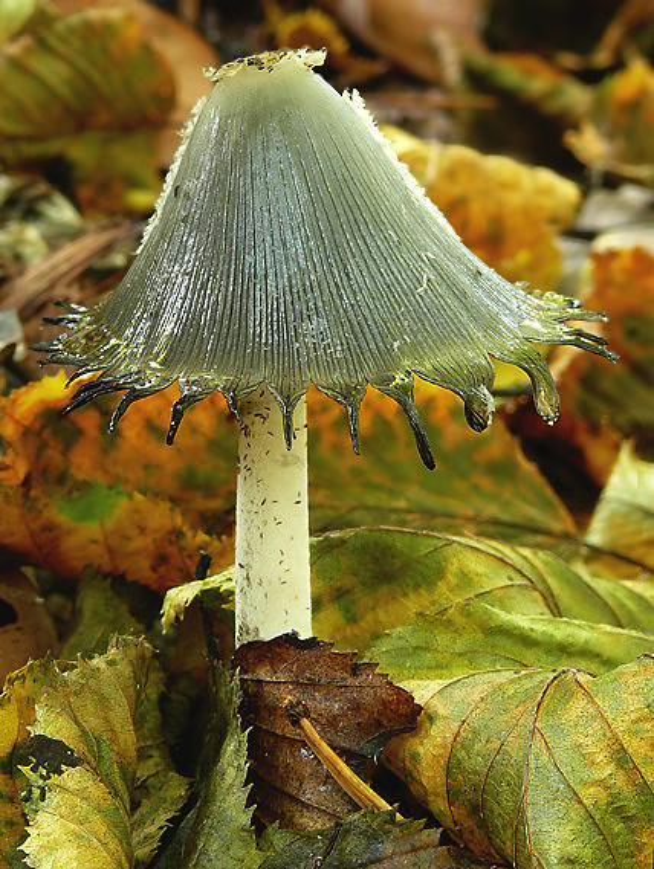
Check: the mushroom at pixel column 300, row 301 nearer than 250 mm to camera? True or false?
True

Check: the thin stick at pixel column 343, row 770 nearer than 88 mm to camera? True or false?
False

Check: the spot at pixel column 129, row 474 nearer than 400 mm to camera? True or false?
True

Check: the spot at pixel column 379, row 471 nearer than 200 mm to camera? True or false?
False

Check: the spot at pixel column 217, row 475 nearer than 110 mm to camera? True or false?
False

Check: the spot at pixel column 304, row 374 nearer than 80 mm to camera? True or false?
False

